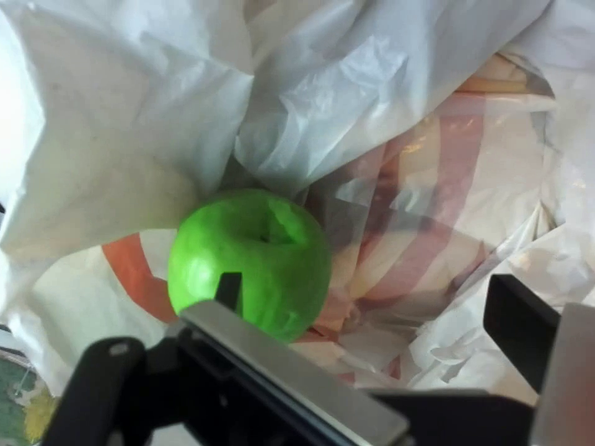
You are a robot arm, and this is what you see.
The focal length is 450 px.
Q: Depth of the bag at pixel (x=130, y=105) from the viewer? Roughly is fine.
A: 16 centimeters
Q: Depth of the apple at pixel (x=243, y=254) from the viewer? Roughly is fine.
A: 19 centimeters
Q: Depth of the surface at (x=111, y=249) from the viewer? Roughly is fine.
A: 24 centimeters
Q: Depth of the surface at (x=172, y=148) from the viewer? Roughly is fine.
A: 19 centimeters
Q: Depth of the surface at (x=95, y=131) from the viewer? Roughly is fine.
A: 16 centimeters
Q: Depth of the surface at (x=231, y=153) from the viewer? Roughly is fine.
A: 21 centimeters
